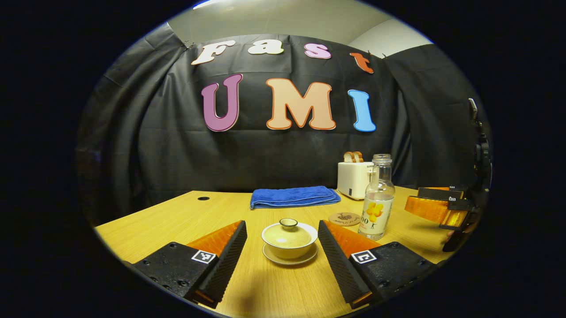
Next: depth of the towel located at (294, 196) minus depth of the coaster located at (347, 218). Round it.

How much farther the towel located at (294, 196) is than the coaster located at (347, 218) from the camera: 23 centimetres.

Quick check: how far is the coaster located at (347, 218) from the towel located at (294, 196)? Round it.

The real-world distance between the coaster located at (347, 218) and the towel located at (294, 196) is approximately 26 centimetres.

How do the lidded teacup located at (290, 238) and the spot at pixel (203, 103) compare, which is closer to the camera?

Of the lidded teacup located at (290, 238) and the spot at pixel (203, 103), the lower depth value goes to the lidded teacup located at (290, 238).

